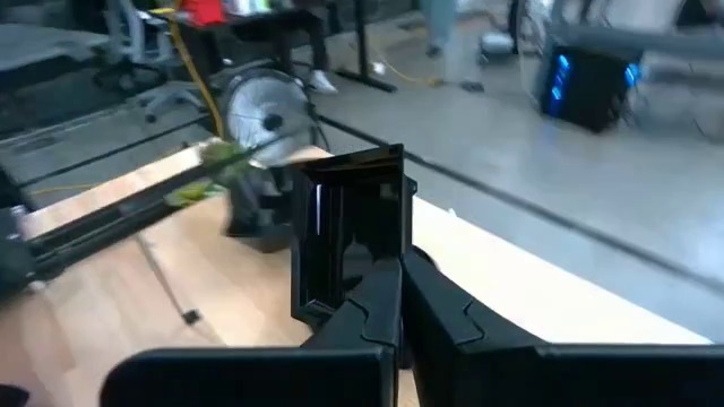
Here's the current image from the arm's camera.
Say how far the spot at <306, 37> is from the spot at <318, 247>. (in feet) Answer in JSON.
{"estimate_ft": 10.1}
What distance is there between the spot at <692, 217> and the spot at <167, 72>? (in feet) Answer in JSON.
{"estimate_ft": 12.2}
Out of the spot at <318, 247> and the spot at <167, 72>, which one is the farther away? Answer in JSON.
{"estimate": "spot at <167, 72>"}
